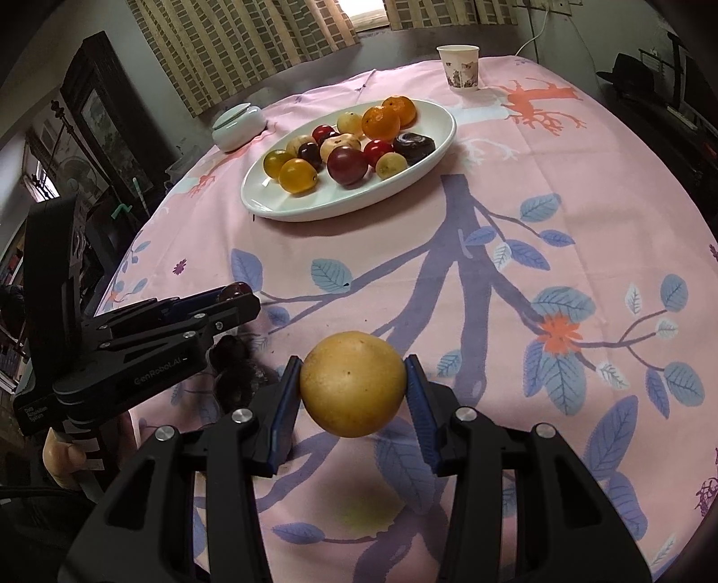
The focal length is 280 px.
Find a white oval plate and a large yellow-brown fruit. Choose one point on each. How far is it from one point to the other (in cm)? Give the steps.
White oval plate: at (263, 195), depth ~ 30.3 cm
Large yellow-brown fruit: at (352, 377), depth ~ 9.8 cm
Gap in the image plane ~ 18.4 cm
Depth gap = 30.3 - 9.8 = 20.5 cm
Straight-line distance = sqrt(gap in the image plane**2 + depth gap**2) = sqrt(18.4**2 + 20.5**2) = 27.5 cm
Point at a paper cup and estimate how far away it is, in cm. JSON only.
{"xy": [457, 76], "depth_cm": 32.6}
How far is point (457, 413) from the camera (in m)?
0.07
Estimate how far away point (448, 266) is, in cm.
17.8
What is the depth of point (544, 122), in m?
0.23
